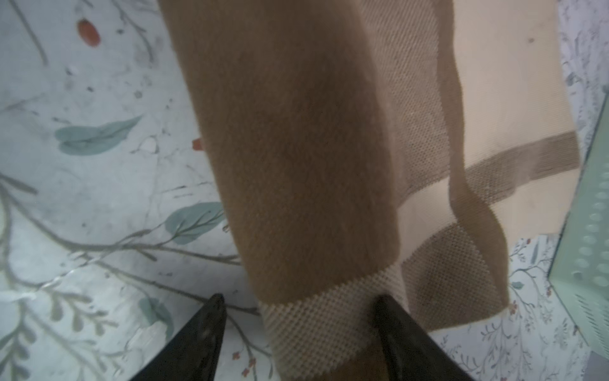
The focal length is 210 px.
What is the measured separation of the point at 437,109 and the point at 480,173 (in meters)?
0.059

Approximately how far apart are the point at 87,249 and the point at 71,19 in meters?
0.076

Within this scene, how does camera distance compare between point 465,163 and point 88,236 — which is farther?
point 465,163

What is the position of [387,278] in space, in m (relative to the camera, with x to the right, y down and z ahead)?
(0.036, 0.036, 0.090)

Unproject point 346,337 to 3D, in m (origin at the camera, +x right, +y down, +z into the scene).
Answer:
(0.018, 0.056, 0.085)

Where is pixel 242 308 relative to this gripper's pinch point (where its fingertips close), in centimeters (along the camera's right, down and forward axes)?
(-2.9, 0.4, 0.7)

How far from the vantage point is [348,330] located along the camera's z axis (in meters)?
0.086

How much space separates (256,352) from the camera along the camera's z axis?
0.350 feet

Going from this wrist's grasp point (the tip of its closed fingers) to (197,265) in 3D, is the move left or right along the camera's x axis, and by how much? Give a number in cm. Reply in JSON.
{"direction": "left", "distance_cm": 4.7}

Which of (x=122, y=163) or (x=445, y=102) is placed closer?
(x=122, y=163)

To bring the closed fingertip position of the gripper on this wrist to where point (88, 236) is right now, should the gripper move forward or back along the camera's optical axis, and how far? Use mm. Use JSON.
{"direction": "back", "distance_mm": 17}

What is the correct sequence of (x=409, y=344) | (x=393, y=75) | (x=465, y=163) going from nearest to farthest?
(x=409, y=344)
(x=393, y=75)
(x=465, y=163)

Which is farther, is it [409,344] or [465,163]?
[465,163]

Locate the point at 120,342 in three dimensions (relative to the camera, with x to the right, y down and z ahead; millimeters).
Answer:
(-72, 57, 84)

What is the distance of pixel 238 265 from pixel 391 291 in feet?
0.227

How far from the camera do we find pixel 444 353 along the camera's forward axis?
64 millimetres

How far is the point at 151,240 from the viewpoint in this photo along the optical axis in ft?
0.282

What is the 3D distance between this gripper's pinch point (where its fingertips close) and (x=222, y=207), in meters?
0.056

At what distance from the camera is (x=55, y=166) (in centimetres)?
7.4

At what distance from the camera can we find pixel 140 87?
82 mm

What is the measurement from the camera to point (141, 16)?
8.2cm

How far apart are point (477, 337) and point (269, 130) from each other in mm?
256

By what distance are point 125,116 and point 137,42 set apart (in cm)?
2.7

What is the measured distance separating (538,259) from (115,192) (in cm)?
38.9

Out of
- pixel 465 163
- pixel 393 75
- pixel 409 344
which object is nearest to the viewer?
pixel 409 344

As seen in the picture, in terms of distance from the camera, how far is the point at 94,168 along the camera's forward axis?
0.256 feet

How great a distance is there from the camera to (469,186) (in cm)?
14.8
